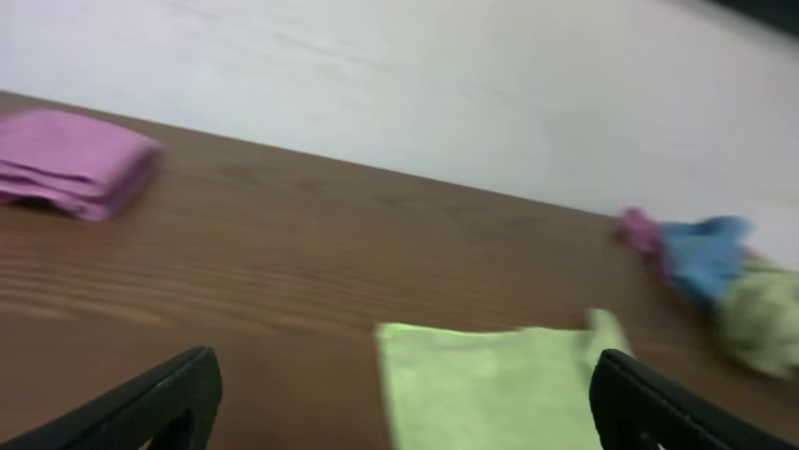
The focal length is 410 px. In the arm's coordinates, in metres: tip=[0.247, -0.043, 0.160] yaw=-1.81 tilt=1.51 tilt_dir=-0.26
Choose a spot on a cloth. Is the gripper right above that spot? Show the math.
Cloth: pixel (79, 163)
Where the gripper would land: below the image
Offset right in the image ≈ -0.245 m
Offset up in the image ≈ 0.249 m
Image right, in the arm's axes = (cos(yaw), sin(yaw)) = (cos(-1.81), sin(-1.81)) = (-0.237, -0.972)
Image up, in the arm's axes = (-sin(yaw), cos(yaw)) = (0.972, -0.237)
Move = offset right × image right + offset up × image up = -0.245 × (-0.237, -0.972) + 0.249 × (0.972, -0.237) = (0.300, 0.179) m
Target = tip + move = (0.247, -0.043) + (0.300, 0.179) = (0.547, 0.136) m
Length of the move = √(0.300² + 0.179²) = 0.349 m
Lined up (within 0.02 m)? 0.349 ≥ 0.02, so no
